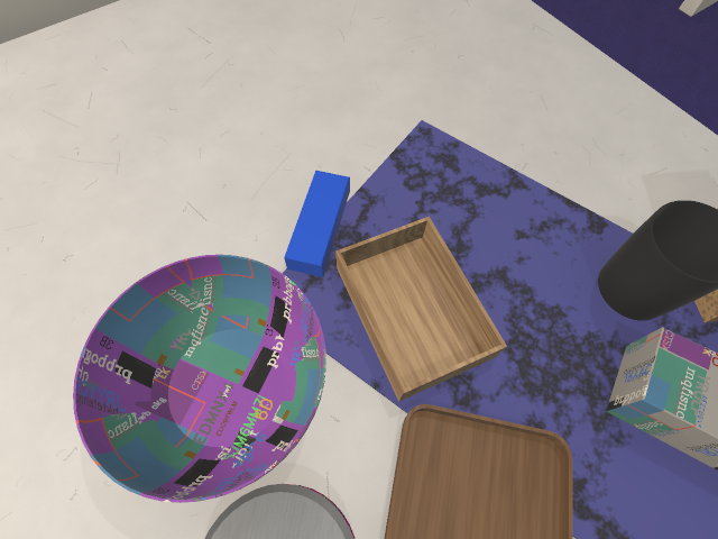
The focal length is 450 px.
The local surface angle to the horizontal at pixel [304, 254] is 1 degree.
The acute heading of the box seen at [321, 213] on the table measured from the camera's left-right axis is 76 degrees.
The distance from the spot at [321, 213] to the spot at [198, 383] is 15 cm.
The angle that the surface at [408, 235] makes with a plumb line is 0 degrees.
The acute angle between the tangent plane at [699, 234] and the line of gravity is 2 degrees.
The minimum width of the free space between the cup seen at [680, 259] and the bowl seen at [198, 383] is 20 cm.
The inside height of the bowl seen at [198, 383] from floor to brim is 6 cm.
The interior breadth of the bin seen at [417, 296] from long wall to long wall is 7 cm.
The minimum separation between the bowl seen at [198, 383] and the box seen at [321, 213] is 3 cm.
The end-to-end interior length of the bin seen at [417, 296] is 10 cm.
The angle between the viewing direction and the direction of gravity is 26 degrees.
